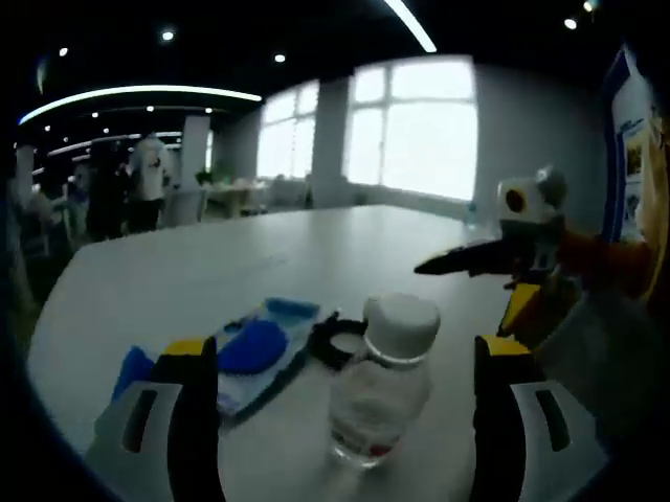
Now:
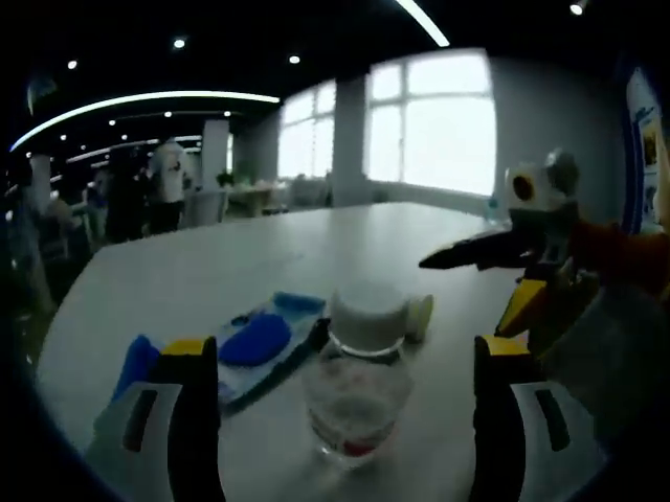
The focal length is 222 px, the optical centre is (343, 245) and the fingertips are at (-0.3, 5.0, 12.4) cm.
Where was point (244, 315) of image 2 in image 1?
[236, 321]
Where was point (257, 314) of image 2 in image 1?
[249, 320]
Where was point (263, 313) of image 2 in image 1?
[256, 319]
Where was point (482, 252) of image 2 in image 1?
[473, 259]
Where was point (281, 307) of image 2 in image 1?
[274, 313]
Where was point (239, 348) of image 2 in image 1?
[235, 356]
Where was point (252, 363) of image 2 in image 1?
[251, 371]
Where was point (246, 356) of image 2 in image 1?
[244, 363]
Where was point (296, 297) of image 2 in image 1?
[290, 302]
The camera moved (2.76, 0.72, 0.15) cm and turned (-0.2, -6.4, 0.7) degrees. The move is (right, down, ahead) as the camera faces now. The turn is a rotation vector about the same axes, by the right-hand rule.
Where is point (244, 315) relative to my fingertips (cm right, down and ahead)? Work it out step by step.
Same point in image 1: (236, 321)
Lens distortion: too large to triangulate
Estimated depth ≈ 31.7 cm
Right of the camera ≈ -15.8 cm
Down from the camera ≈ 11.2 cm
From the fingertips = (right, down, depth) − fingertips = (-15.8, 11.2, 31.7) − (-0.3, 5.0, 12.4) = (-15.5, 6.2, 19.3) cm
Would closing now pinch that exact spot? no
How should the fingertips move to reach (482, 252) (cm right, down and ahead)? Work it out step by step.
Same point in image 1: (473, 259)
Lens distortion: large, but it has little effect on this depth
Without the rotation = (473, 259) rotated by (0.2, 6.4, -0.7) degrees = (509, 257)
Shift in x = 509 − 482 = 27 px
Pixels from centre = 509 − 343 = 166 px
Depth = (focal length × move right − pixels from centre × move ahead) / shift = (222 × 2.76 − 166 × 0.15) / 27 = (612.72 − 24.9) / 27 = 587.82 / 27 = 21.8 cm
Right of the camera ≈ 15.9 cm
Down from the camera ≈ 0.8 cm
From the fingertips = (right, down, depth) − fingertips = (15.9, 0.8, 21.8) − (-0.3, 5.0, 12.4) = (16.2, -4.2, 9.4) cm
Would closing now pinch that exact spot? no
